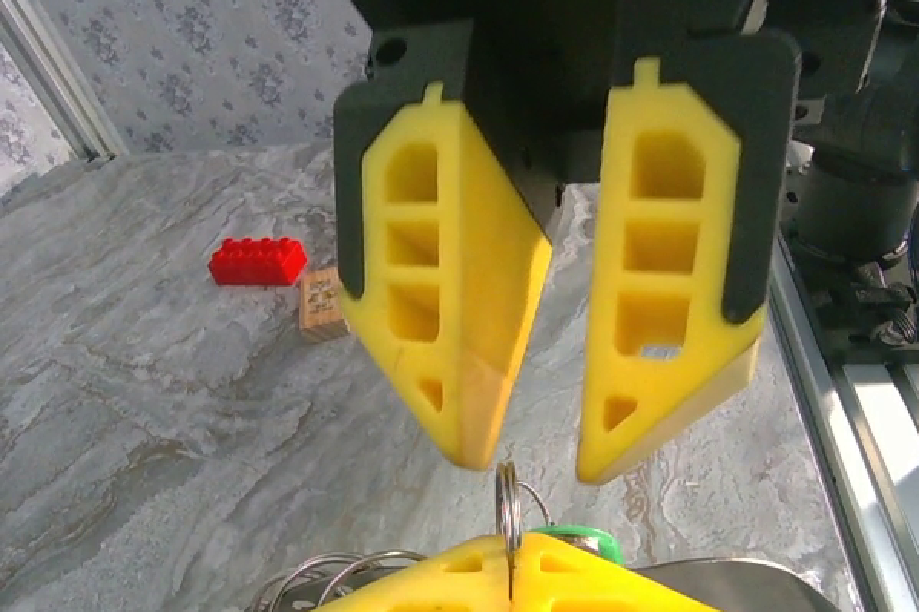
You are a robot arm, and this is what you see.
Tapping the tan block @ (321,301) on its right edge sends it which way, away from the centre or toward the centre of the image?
Away from the centre
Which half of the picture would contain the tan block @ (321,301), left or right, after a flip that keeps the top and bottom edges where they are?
Right
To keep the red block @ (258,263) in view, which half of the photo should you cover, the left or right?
Right
